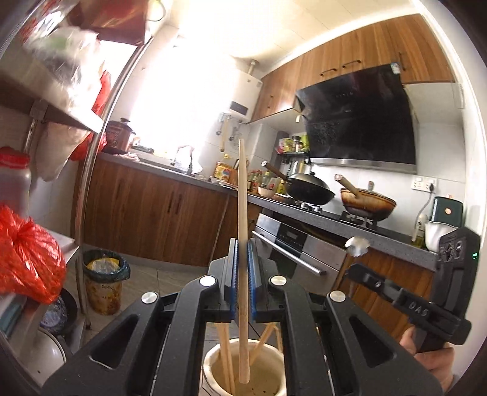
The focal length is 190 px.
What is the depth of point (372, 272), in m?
0.151
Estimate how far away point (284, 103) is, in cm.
141.3
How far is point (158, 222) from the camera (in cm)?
127.8
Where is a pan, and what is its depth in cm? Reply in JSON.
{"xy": [305, 187], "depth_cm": 104.3}
